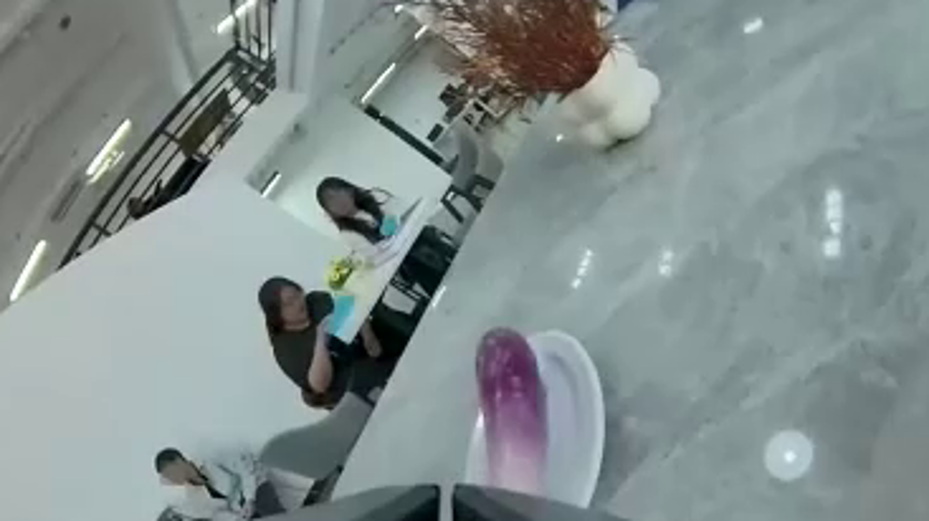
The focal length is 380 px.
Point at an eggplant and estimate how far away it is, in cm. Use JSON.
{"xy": [510, 408], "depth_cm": 26.2}
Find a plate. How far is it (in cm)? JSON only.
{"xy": [568, 408], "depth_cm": 27.4}
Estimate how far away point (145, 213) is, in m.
4.190
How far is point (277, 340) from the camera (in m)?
1.991
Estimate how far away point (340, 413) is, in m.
1.371
